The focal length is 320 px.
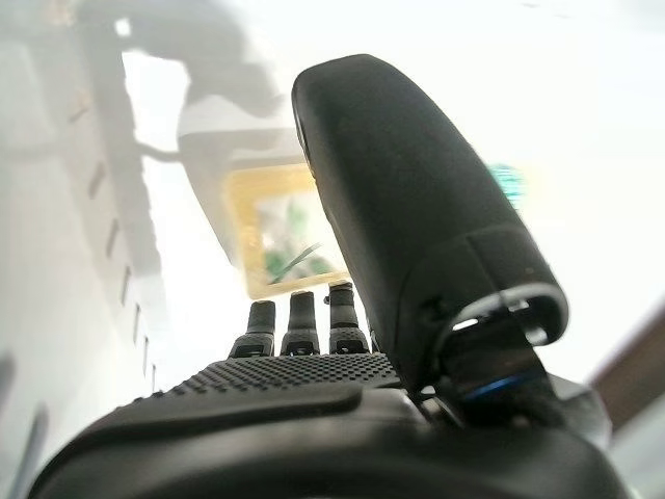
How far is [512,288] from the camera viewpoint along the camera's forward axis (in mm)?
43

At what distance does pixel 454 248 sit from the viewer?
4.5 centimetres

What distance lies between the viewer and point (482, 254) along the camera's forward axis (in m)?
0.044

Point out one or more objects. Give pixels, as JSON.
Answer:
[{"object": "bottle", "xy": [276, 235]}]
